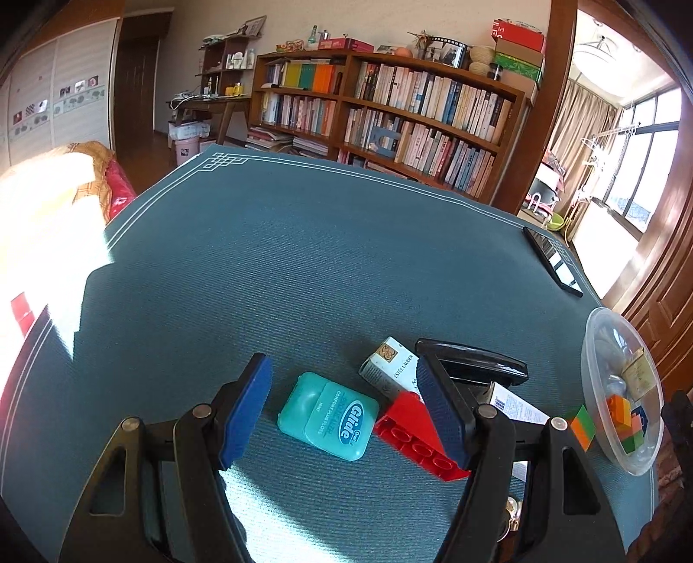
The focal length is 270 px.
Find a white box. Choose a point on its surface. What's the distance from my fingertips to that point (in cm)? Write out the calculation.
Where the fingertips would meet: at (341, 358), depth ~ 13.1 cm
White box: at (388, 370), depth ~ 14.9 cm
Ahead = object depth - fingertip depth = 14.9 - 13.1 = 1.8 cm
Right of the fingertips ~ 2.7 cm
Down from the fingertips ~ 1.3 cm
Straight-line distance = sqrt(ahead**2 + right**2 + down**2) = sqrt(1.8**2 + 2.7**2 + 1.3**2) = 3.5 cm
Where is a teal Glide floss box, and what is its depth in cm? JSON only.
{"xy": [325, 415], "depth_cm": 13.1}
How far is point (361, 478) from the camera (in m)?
0.122
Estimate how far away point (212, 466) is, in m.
0.053
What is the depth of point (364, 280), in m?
0.233
